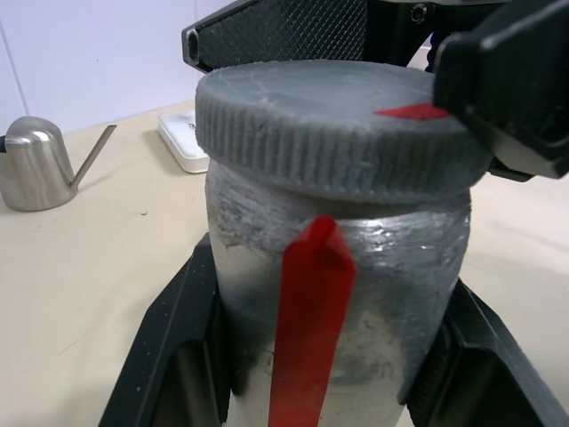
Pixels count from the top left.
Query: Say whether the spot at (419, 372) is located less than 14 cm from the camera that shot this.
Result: yes
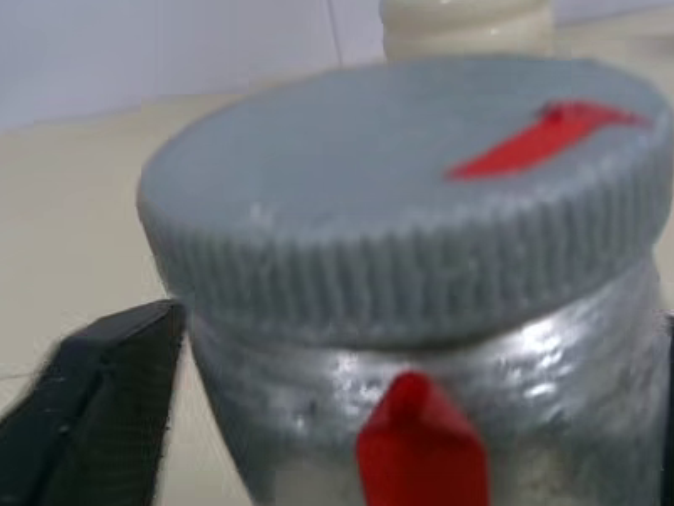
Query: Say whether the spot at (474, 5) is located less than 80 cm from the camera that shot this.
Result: yes
